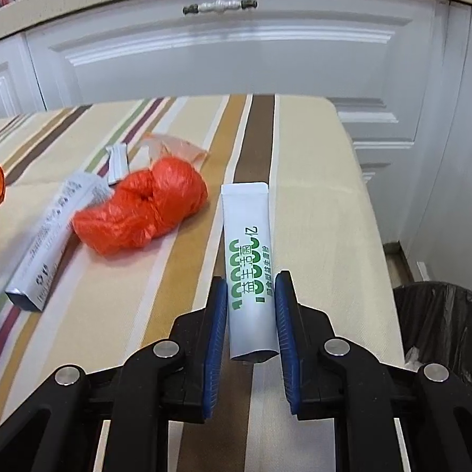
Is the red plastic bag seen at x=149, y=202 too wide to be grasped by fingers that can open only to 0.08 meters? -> no
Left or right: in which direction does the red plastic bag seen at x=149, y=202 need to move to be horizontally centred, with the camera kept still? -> right
